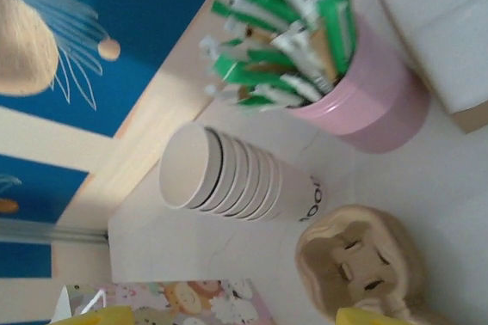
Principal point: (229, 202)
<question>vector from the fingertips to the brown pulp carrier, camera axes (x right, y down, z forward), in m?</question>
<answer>0.136, 0.030, 0.259</answer>
